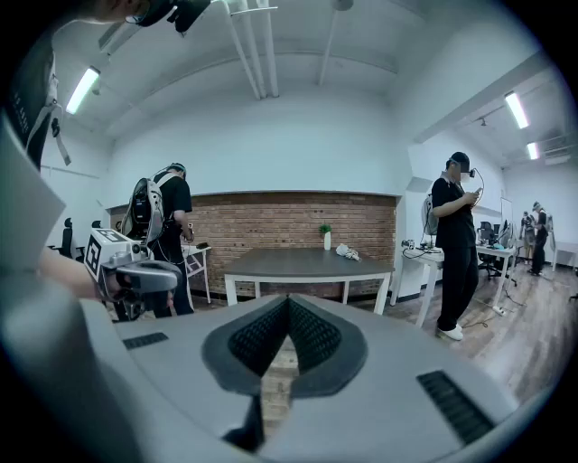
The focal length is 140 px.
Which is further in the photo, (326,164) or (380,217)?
(380,217)

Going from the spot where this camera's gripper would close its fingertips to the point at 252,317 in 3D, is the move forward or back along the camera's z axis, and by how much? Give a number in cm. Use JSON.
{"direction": "back", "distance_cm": 3.8}

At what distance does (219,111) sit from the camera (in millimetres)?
1448

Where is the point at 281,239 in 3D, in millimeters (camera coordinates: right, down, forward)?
(-100, 130, 1646)

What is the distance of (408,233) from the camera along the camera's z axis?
1.414 m

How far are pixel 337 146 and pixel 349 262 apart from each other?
4.383 ft

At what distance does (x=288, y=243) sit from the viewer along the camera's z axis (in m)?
1.647

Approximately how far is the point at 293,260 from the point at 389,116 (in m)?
2.473

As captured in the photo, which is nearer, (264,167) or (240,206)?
(264,167)

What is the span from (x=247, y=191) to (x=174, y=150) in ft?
4.506

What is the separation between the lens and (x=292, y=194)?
1.625 metres

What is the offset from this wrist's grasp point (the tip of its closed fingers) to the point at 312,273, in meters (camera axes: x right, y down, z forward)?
(0.151, 0.235, 0.735)

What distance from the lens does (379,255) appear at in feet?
5.376

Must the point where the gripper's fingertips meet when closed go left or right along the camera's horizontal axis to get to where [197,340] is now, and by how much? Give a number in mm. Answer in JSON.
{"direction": "left", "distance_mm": 30}

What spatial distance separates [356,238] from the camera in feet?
5.360

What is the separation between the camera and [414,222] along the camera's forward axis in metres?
1.404

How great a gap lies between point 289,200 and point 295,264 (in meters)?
0.868

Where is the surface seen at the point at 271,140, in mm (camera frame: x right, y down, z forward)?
(-217, -1052, 1461)

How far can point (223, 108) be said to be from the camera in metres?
1.447

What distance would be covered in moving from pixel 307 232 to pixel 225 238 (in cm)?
104.6

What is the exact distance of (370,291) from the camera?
1.664 metres

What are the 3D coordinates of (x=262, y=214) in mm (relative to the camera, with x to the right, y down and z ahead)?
(-332, -168, 1639)

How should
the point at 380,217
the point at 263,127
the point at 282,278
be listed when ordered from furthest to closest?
the point at 380,217 → the point at 263,127 → the point at 282,278

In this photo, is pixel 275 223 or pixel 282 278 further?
pixel 275 223

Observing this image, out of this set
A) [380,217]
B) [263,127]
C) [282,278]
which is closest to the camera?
[282,278]

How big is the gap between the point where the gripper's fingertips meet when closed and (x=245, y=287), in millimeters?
1816

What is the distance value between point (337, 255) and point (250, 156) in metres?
1.455
